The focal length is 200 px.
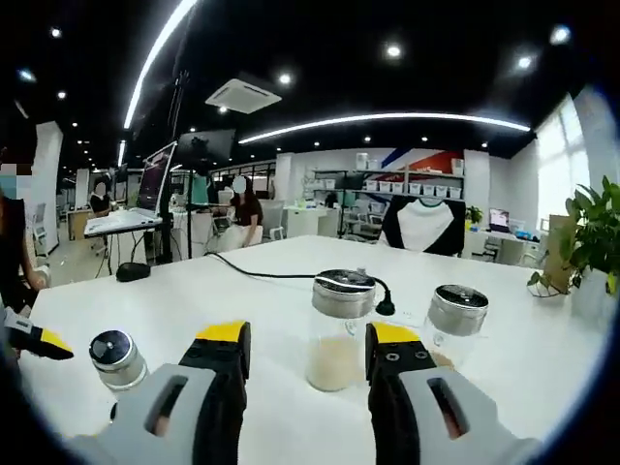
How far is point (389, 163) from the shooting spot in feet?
15.35

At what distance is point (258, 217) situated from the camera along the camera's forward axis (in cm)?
217.2

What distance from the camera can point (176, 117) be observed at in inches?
22.79

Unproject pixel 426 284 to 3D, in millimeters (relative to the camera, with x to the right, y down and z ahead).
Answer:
(302, 132, 447)

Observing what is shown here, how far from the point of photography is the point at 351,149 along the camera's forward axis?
5.10m

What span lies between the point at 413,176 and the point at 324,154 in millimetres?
2492

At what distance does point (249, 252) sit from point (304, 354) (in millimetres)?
493

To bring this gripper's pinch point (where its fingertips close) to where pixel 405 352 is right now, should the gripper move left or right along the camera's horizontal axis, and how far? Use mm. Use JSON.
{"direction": "right", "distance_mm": 31}

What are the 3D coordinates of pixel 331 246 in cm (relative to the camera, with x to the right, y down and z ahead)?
(9.8, 5.7, 84.0)

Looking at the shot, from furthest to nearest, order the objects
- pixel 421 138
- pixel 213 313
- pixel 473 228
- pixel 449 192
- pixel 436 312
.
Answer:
pixel 421 138, pixel 449 192, pixel 473 228, pixel 213 313, pixel 436 312

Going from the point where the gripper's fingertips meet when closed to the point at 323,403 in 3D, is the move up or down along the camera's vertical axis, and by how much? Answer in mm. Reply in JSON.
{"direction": "down", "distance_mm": 110}

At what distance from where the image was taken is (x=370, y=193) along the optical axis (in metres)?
4.82

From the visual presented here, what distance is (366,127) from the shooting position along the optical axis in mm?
4375

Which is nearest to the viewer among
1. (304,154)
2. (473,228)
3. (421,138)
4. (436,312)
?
(436,312)

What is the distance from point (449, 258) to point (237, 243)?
1839mm

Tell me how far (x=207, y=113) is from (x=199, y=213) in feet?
9.34

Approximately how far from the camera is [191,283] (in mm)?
388

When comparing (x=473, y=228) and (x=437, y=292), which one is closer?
(x=437, y=292)

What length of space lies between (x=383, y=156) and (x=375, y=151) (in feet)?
0.83

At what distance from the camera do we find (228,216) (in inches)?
97.70

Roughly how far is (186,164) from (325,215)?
9.438 ft

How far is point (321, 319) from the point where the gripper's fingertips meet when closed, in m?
0.03

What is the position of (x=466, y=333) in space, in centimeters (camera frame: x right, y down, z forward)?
(12.2, 7.8, 10.7)

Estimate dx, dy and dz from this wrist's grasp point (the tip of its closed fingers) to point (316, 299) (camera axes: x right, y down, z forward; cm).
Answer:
(-0.5, -0.1, 3.1)

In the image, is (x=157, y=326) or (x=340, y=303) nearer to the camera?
(x=340, y=303)

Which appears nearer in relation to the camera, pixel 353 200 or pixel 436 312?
pixel 436 312

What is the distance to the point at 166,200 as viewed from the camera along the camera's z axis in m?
0.61
